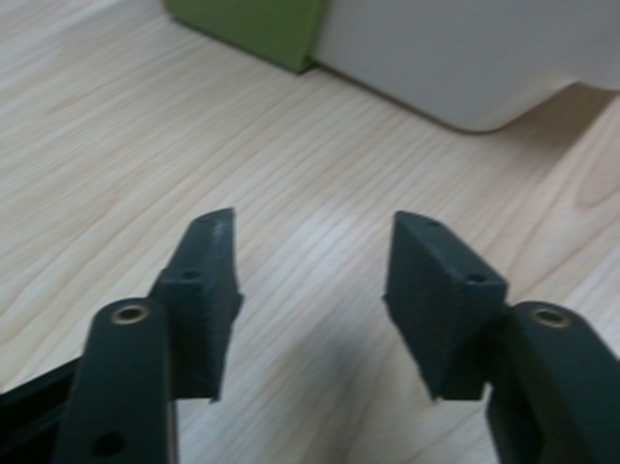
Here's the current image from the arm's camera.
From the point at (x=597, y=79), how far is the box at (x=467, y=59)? Roughly 4.0 centimeters in a straight line.
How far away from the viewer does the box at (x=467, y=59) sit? The box at (x=467, y=59) sits about 14.9 centimeters away.
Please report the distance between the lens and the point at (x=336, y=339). Roughly 12.7 centimeters from the viewpoint.
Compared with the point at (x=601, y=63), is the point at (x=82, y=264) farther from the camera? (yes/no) Yes.
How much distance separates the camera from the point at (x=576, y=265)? Somewhere near 13.5 centimeters.
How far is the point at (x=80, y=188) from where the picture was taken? The point at (x=80, y=188) sits about 17.5 centimeters away.
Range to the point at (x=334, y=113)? The depth is 19.0 centimeters.
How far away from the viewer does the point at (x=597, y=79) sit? The camera is 12.5 centimeters from the point at (x=597, y=79).
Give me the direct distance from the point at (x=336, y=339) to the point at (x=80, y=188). I get 12.9 centimeters.
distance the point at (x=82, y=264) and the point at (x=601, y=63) Close to 17.7 centimeters.
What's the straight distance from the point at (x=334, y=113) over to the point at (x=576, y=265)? I'd say 11.0 centimeters.
